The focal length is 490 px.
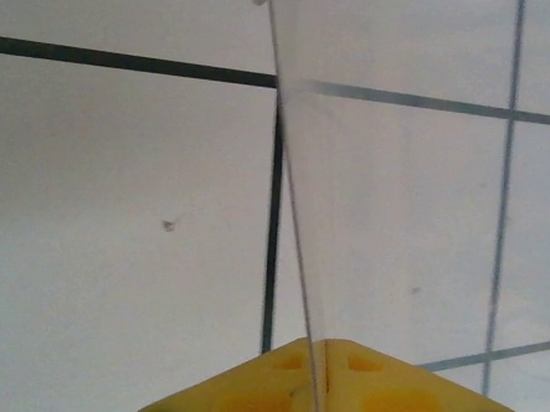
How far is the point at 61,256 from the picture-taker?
132 millimetres

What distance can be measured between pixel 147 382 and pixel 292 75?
0.327 ft

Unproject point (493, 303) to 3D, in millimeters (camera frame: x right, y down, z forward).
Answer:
(90, 40, 196)

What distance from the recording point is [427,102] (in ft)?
0.559

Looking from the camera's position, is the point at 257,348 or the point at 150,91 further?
the point at 257,348

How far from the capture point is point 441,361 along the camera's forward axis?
0.189 meters

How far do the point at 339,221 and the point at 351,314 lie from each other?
1.31 inches

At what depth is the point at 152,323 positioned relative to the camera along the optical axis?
0.144 m

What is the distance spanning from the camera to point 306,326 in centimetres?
15.9

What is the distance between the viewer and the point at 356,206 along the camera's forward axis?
0.538 feet

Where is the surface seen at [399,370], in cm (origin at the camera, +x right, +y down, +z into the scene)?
(2.0, 2.6, 7.7)

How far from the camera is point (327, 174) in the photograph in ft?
0.516

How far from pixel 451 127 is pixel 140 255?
11.7cm

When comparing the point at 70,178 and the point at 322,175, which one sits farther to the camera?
the point at 322,175

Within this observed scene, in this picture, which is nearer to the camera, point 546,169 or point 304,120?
point 304,120

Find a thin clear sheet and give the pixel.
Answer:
[297,194]

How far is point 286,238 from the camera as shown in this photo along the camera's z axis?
0.156 m

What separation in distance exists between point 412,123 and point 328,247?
5.3 centimetres
